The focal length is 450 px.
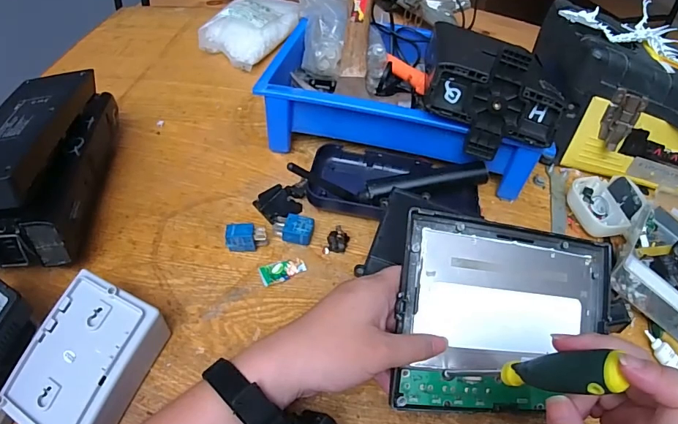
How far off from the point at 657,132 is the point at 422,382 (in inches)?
16.32

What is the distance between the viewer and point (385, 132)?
46.0 centimetres

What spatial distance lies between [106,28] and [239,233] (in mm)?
569

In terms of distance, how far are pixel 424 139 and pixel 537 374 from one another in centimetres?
28.2

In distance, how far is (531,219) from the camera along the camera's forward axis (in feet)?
1.50

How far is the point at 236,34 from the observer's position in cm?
60.2

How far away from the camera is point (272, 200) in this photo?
444 millimetres

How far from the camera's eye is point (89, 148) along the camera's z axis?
39.8cm

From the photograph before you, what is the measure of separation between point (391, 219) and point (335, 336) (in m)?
0.15

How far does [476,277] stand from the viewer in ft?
1.11

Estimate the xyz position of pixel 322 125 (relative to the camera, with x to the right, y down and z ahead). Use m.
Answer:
(-0.018, -0.092, 0.473)

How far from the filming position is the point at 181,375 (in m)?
0.33

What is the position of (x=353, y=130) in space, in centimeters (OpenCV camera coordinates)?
(1.4, -8.6, 47.0)

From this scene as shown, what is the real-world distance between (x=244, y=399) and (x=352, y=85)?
0.32 meters

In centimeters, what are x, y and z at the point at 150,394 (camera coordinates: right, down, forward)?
(-15.1, 13.8, 31.1)

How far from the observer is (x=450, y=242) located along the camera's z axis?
34.2cm

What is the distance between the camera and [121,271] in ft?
1.25

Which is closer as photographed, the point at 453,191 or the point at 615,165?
the point at 453,191

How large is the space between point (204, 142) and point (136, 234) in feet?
0.46
